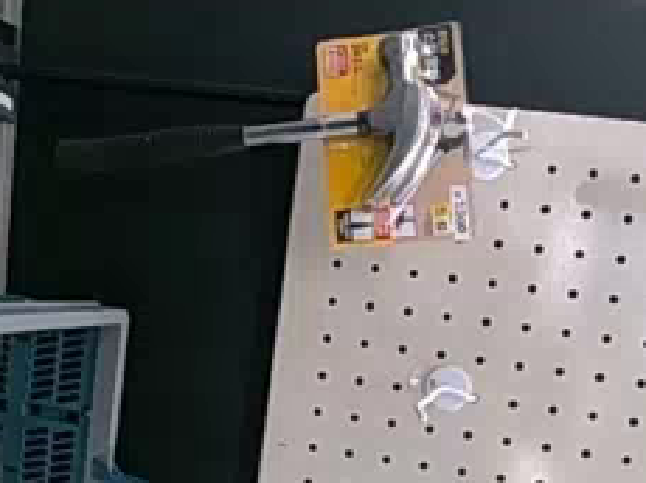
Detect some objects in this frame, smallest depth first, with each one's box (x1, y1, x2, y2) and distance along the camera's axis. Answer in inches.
hammer with black handle: [56, 31, 444, 205], 13.9 in
white pegboard hook: [469, 107, 528, 180], 15.0 in
white pegboard hook: [410, 365, 477, 424], 18.0 in

